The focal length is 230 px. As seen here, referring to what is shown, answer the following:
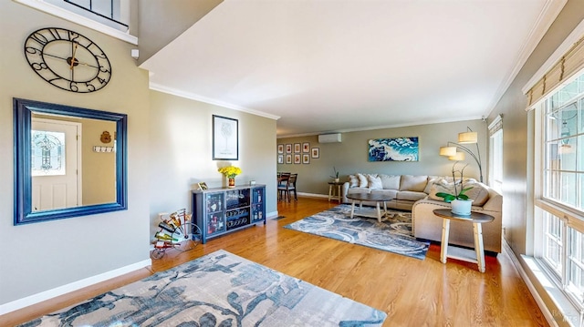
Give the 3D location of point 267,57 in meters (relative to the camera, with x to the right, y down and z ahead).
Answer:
(-0.25, -1.10, 2.36)

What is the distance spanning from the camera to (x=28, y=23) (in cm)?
194

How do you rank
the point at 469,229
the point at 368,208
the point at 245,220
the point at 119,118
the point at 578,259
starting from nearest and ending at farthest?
1. the point at 578,259
2. the point at 119,118
3. the point at 469,229
4. the point at 245,220
5. the point at 368,208

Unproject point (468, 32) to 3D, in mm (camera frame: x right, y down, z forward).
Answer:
(1478, -1100, 1902)

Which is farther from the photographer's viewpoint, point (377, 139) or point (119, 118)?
point (377, 139)

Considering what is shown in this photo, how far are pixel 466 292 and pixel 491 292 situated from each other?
0.76 ft

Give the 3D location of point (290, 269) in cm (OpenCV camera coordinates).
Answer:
(-2, 121, 261)

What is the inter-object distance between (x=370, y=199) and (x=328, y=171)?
10.6ft

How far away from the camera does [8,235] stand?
1881mm

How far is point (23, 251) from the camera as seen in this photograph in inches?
76.5

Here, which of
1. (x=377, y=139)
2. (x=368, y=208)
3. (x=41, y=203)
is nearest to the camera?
(x=41, y=203)

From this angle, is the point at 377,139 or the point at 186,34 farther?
the point at 377,139

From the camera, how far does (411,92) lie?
11.6 ft

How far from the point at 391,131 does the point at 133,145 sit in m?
6.18

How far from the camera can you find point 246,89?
340 centimetres

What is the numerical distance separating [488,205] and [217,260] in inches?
139

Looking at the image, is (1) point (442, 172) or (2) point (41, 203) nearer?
(2) point (41, 203)

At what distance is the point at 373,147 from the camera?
6.83 m

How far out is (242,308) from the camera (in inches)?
74.7

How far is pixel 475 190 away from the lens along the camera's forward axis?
3203mm

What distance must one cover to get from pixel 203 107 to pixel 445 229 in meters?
3.96

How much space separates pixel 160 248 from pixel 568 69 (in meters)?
4.30

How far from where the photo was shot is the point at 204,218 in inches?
138
